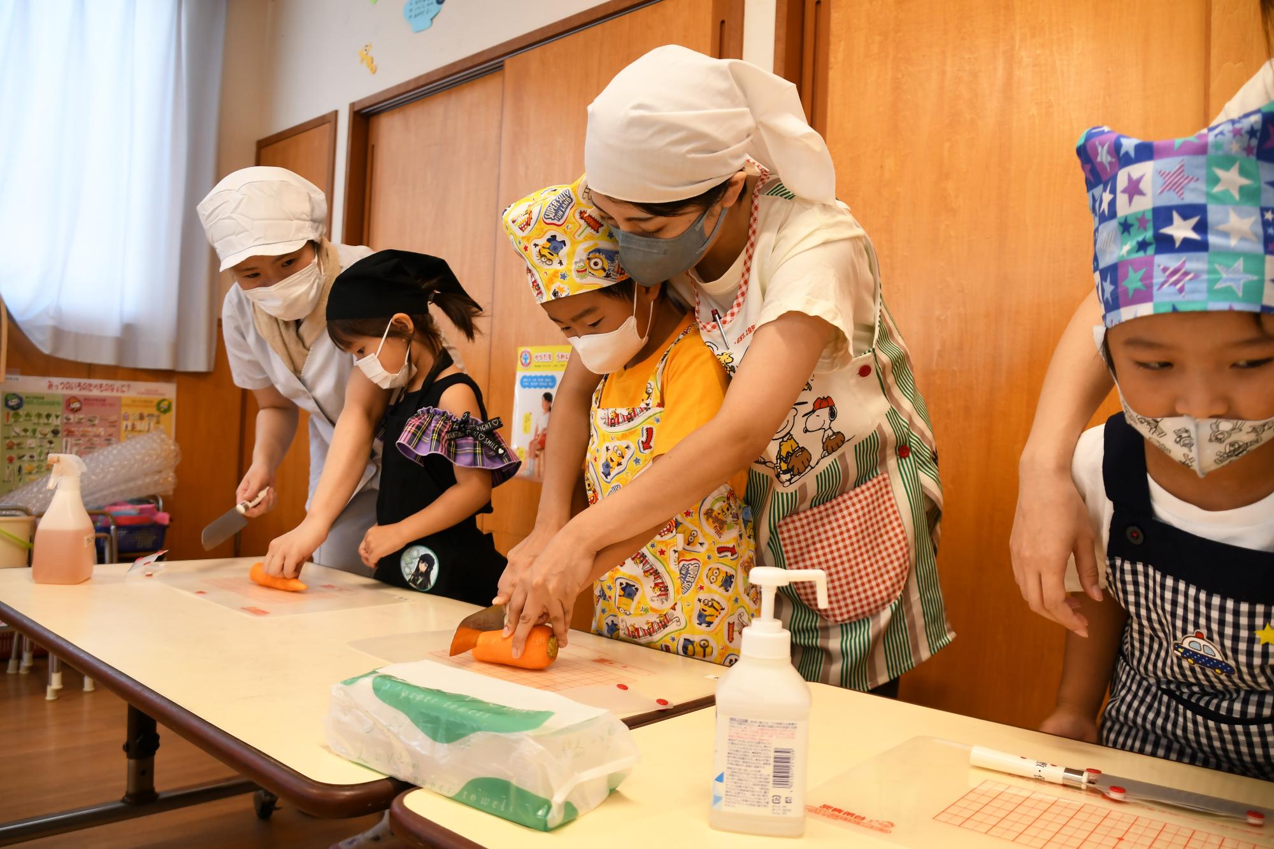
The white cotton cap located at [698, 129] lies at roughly 4.4 ft from the camera.
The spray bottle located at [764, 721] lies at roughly 2.9 ft from the camera.
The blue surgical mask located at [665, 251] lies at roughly 4.7 ft from the camera.
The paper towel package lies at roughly 3.1 ft from the camera.
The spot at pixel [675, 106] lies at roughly 4.5 ft from the camera.
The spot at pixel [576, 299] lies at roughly 4.9 ft from the camera.
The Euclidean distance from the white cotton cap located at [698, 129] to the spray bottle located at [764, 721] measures 2.3 ft.
